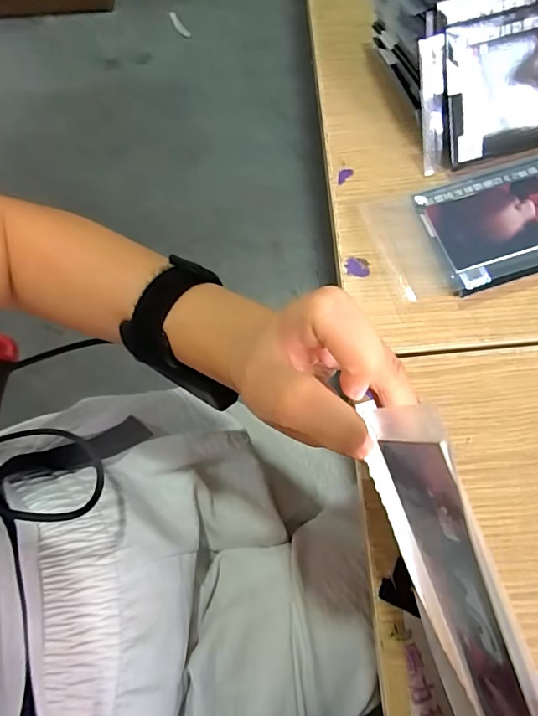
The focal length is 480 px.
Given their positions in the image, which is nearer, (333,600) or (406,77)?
(406,77)

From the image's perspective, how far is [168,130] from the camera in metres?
1.377

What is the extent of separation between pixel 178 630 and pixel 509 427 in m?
0.271

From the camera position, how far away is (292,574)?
39.3 cm

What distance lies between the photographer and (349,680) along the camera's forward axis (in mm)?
356

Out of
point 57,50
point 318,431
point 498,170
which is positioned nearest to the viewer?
point 318,431

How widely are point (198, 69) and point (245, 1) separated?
384 mm

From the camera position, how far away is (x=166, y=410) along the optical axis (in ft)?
1.556

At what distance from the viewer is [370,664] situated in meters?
0.352

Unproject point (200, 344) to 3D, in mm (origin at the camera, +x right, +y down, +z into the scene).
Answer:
(-36, -7, 268)

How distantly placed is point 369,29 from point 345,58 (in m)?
0.026

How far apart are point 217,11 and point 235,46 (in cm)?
13.8

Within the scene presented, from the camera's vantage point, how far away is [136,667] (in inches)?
13.14

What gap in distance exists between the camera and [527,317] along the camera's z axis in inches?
10.45

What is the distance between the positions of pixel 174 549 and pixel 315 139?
102.2 centimetres

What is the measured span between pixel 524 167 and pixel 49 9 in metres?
1.590

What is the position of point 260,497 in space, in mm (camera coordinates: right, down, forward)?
(-5, 125, 433)

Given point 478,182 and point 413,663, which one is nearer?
point 413,663

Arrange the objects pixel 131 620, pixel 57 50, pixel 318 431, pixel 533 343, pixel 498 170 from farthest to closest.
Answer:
pixel 57 50 > pixel 131 620 > pixel 498 170 > pixel 533 343 > pixel 318 431

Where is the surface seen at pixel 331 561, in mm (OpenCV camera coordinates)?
(53, 166, 386)

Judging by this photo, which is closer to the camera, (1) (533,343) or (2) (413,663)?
(2) (413,663)

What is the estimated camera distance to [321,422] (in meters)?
0.158

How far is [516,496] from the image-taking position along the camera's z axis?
23.9cm
